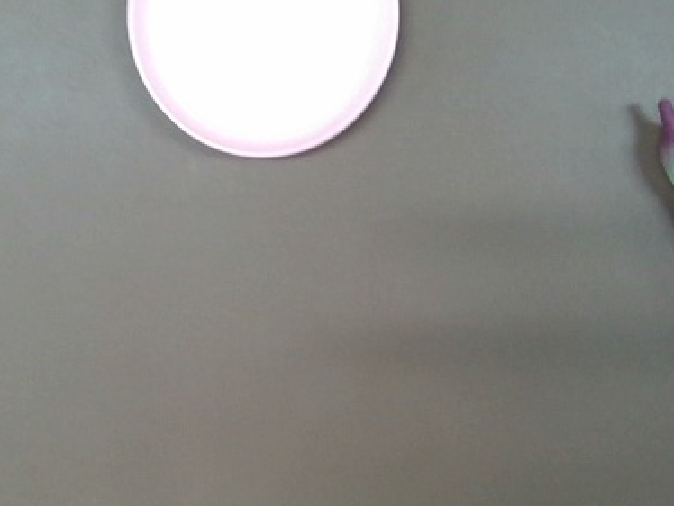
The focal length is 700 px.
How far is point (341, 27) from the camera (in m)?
0.52
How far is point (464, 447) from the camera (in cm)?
60.2
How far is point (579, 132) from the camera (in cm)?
54.0
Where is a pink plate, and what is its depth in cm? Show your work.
Location: (264, 11)
Edge pixels: (127, 13), (399, 13)
Apparent size = 399 - 127 = 272 px
True size ~ 19.9 cm
Depth = focal length * true size / apparent size = 700 * 19.9 / 272 = 51.2 cm
